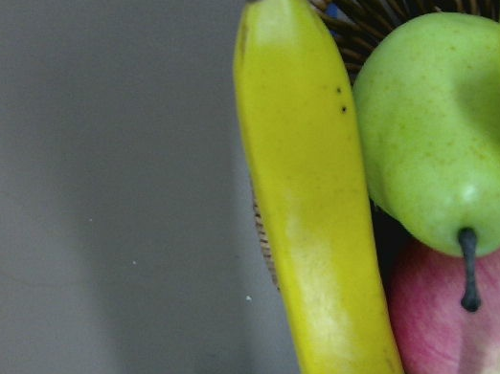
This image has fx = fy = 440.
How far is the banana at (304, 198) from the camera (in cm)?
13.9
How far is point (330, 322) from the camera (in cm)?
14.7
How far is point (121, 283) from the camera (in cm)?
24.1
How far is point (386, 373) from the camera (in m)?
0.155
